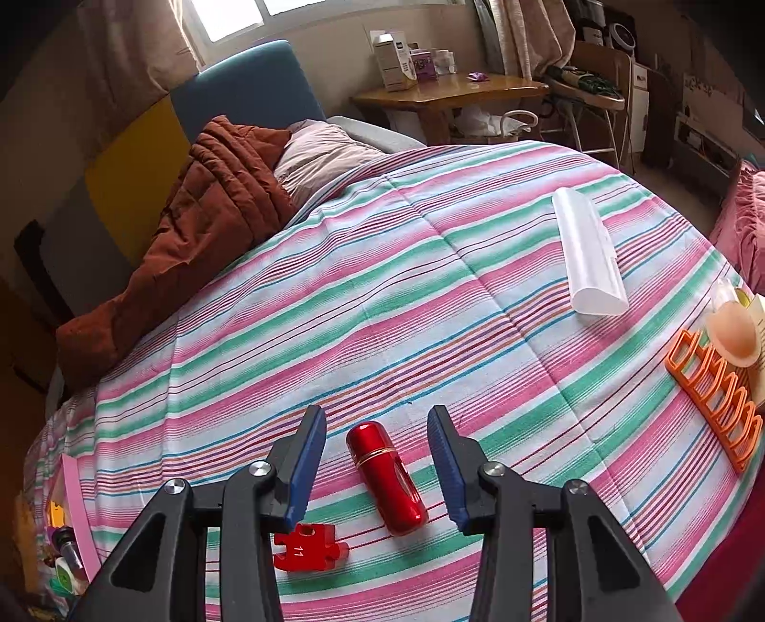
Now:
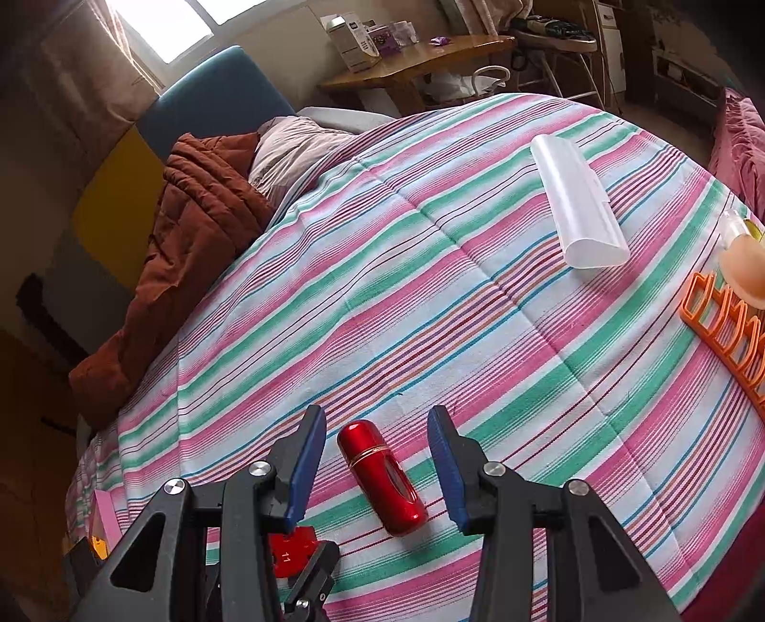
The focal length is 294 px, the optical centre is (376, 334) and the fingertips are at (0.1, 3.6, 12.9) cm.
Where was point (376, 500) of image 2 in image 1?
[381, 498]
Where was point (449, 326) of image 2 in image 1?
[461, 347]
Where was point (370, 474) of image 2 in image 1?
[377, 473]
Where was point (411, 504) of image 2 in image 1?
[415, 504]
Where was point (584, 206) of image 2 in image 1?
[594, 258]
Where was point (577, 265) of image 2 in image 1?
[580, 310]
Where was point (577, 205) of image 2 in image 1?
[588, 257]
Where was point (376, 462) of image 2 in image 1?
[384, 463]
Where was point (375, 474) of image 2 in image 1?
[383, 474]
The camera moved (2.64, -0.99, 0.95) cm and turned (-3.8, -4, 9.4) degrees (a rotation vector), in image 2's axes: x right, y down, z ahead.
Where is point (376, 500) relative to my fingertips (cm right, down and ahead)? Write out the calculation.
In image 1: (381, 498)
Lens distortion: too large to triangulate
Estimated depth ~ 13.8 cm
Right of the camera ~ 0.0 cm
Down from the camera ~ 8.8 cm
Offset = (right, down, depth) - fingertips = (0.0, 8.8, 13.8) - (0.1, 3.6, 12.9) = (-0.1, 5.2, 0.9) cm
If I closed now, would that point be between the fingertips? no
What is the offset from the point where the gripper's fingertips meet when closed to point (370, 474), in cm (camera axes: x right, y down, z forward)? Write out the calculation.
In image 1: (377, 473)
Lens distortion: small
Without the rotation = (377, 473) rotated by (3.8, 4, -9.4) degrees = (418, 447)
Disparity in x = 418 - 370 = 48 px
Pixels from centre = 418 - 376 = 42 px
Depth = (focal length * move right - pixels from centre * move ahead) / disparity = (294 * 2.64 - 42 * 0.95) / 48 = (776.16 - 39.9) / 48 = 736.26 / 48 = 15.3 cm
Right of the camera ~ -0.3 cm
Down from the camera ~ 7.9 cm
Offset = (right, down, depth) - fingertips = (-0.3, 7.9, 15.3) - (0.1, 3.6, 12.9) = (-0.4, 4.3, 2.4) cm
If I closed now, would that point be between the fingertips? no
